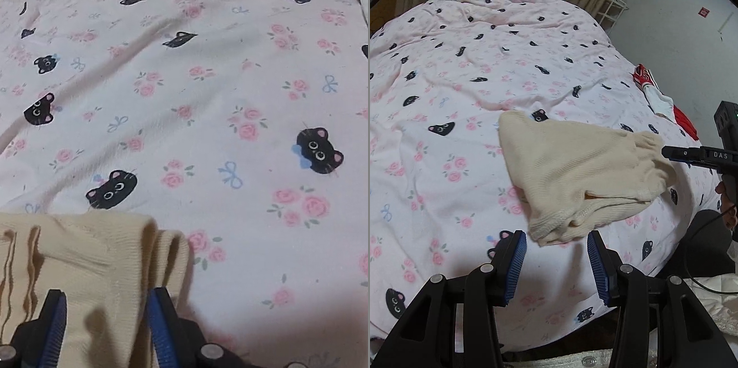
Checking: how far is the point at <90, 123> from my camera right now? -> 22.4 cm.
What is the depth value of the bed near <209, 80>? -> 21.8 cm.
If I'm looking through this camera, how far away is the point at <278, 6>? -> 24.9 cm.
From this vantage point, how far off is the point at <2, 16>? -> 47.5 cm.
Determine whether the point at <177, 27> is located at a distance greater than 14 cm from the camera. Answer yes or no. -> Yes.
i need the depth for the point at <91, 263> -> 14.6 cm.
